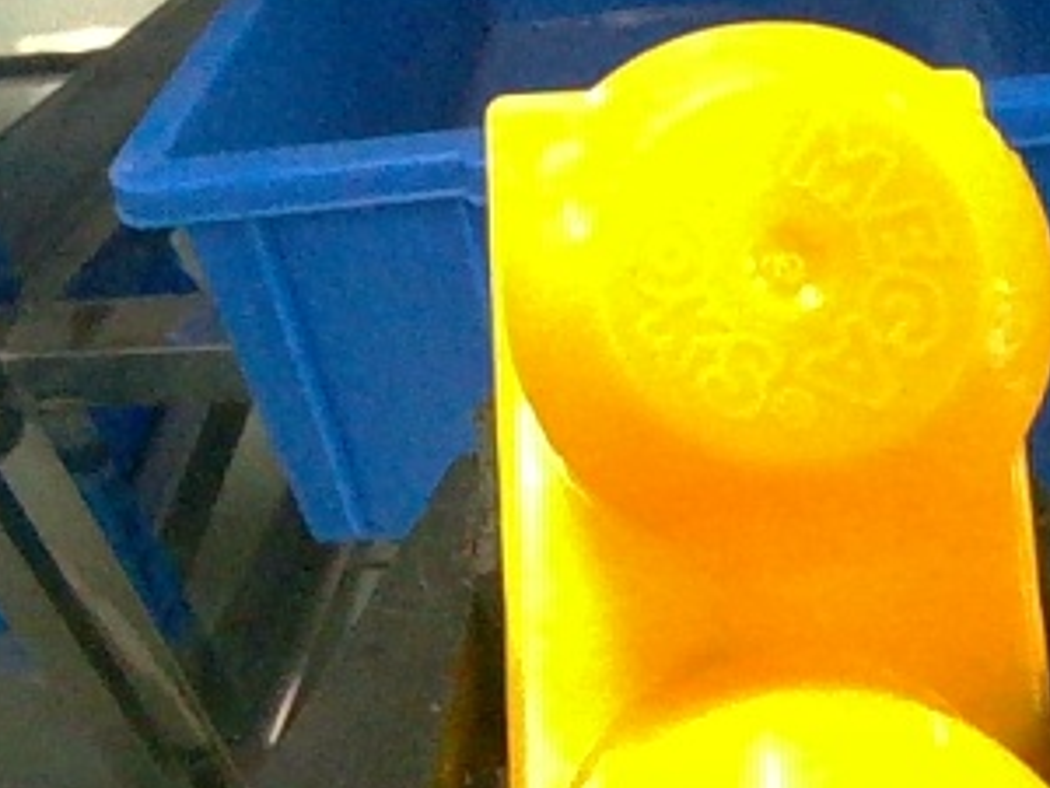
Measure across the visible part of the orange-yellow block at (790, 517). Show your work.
Physical span ≈ 2.8 cm
Endpoints: (498, 527), (1029, 510)
Span in pixels = √((1029 − 498)² + (527 − 510)²) = 531 px
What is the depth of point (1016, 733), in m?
0.075
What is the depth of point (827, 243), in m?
0.068
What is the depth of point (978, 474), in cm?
7.1
